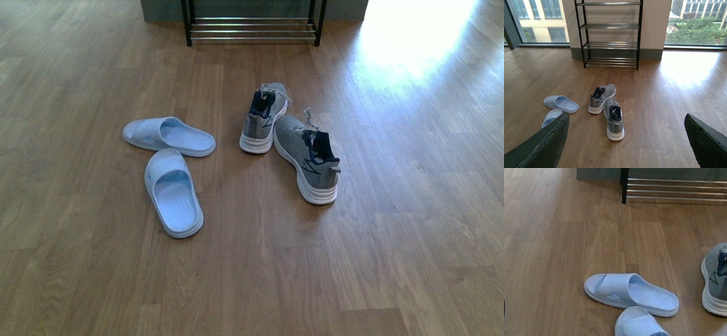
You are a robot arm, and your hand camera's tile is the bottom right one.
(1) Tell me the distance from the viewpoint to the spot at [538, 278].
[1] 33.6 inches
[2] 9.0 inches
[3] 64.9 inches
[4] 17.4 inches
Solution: [1]
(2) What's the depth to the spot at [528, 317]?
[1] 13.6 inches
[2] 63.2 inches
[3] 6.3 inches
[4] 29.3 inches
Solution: [4]
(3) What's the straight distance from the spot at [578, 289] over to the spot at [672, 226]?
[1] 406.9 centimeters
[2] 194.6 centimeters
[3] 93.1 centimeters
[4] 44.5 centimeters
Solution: [4]
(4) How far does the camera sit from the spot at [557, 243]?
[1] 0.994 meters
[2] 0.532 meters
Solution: [1]
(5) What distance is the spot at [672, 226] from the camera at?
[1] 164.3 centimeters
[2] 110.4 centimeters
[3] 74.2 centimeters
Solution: [2]
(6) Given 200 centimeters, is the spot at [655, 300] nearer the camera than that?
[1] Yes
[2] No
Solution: [1]
